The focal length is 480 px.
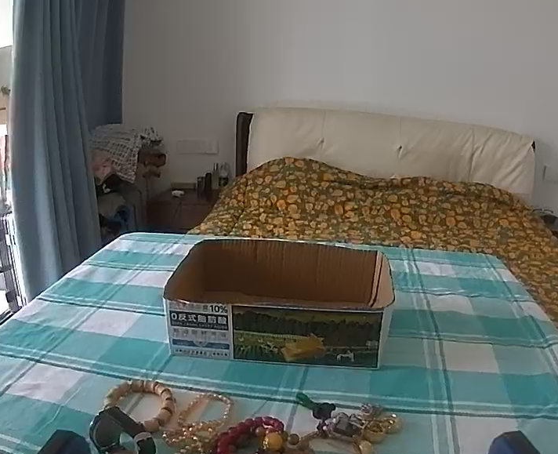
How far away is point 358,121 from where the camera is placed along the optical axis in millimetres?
2609

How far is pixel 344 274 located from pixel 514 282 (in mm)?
384

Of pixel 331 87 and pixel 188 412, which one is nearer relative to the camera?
pixel 188 412

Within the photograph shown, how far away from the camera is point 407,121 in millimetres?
2588

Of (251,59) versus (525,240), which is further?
(251,59)

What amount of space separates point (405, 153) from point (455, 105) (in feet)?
1.532

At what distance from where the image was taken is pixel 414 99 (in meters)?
2.672

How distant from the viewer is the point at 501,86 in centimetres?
256.9

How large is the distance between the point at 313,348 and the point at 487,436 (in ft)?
0.774

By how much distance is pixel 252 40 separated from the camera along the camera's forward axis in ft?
8.915

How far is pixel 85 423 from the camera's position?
0.454 m

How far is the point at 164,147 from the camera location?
2961mm

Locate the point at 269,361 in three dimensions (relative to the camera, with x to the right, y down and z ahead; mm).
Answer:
(-12, 169, 589)

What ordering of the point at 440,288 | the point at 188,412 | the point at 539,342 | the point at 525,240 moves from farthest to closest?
1. the point at 525,240
2. the point at 440,288
3. the point at 539,342
4. the point at 188,412

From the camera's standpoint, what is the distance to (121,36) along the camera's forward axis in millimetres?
2774

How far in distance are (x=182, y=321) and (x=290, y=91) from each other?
237.2cm

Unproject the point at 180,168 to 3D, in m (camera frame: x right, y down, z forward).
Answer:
(-0.615, -0.376, 2.979)

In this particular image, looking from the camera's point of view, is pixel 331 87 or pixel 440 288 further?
pixel 331 87

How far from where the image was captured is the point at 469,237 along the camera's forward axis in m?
2.128

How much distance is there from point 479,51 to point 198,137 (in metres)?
1.769

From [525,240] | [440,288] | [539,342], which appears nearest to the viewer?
[539,342]

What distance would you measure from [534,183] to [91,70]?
8.884 feet

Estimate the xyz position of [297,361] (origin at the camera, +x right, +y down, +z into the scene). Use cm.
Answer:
(2.3, 16.7, 58.6)
